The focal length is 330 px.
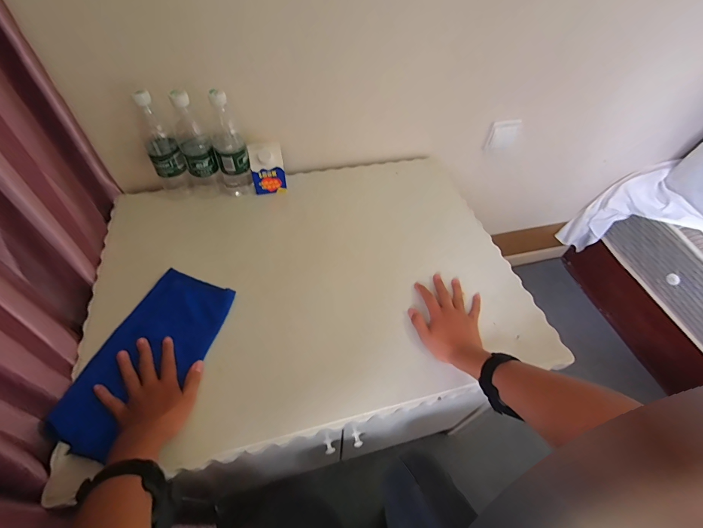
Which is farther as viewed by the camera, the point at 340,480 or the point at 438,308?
the point at 340,480

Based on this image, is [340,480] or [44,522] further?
[340,480]

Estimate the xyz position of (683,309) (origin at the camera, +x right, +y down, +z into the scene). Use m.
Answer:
(1.068, 0.147, 1.070)

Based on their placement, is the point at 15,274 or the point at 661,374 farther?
the point at 661,374

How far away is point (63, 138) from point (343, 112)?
0.665m

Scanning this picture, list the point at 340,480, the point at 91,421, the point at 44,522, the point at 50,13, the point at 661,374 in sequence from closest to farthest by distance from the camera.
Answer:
1. the point at 44,522
2. the point at 91,421
3. the point at 50,13
4. the point at 340,480
5. the point at 661,374

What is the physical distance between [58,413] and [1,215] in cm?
29.0

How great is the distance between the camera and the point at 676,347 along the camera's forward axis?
110.7 cm

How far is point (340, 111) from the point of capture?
979 millimetres

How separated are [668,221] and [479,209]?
586 millimetres

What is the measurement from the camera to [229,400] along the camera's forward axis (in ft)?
1.610

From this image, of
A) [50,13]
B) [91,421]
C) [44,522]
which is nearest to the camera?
[44,522]

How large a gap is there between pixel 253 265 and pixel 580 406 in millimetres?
559

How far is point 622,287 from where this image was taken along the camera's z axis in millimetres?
1243

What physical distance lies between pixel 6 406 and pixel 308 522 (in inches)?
16.90

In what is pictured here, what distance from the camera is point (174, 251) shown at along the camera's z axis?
0.671m

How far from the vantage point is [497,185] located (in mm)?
1263

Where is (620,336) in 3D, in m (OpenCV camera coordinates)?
(1.041, 0.281, 1.284)

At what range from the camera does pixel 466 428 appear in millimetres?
1026

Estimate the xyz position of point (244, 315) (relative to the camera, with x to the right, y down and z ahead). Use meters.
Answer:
(-0.188, 0.089, 0.579)

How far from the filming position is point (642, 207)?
3.742ft

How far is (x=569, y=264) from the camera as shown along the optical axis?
1491mm

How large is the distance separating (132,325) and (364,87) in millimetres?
820
